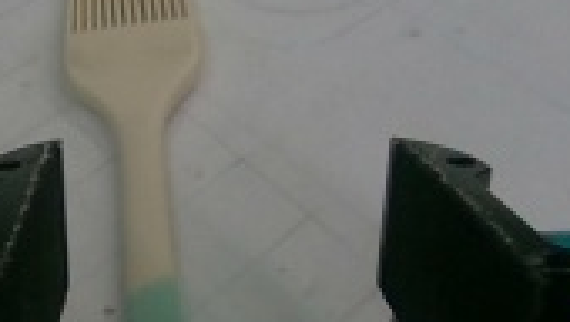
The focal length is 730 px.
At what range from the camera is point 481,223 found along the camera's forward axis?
81 mm

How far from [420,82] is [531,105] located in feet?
0.076

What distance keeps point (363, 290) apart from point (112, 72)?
76 mm

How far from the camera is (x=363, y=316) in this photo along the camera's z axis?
0.136 metres

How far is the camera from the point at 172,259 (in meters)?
0.139

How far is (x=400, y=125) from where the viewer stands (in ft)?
0.538

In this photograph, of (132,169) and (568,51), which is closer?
(132,169)

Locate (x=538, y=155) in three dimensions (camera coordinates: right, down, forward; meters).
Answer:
(0.050, -0.001, 0.160)

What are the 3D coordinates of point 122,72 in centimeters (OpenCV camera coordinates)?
(-3.8, -2.1, 16.7)

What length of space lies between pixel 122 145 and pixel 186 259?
0.102 ft

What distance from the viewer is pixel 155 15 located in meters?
0.180

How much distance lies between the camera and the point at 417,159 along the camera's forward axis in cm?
9.6

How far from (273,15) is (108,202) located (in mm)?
67

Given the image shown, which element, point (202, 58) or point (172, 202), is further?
point (202, 58)

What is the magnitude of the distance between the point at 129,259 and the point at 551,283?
86mm

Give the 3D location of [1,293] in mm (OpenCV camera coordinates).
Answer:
(-28, 13, 69)

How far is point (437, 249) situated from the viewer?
0.298ft

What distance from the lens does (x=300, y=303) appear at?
0.448 ft

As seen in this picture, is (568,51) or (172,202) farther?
(568,51)

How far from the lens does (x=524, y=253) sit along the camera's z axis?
76mm

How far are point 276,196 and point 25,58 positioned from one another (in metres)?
0.074
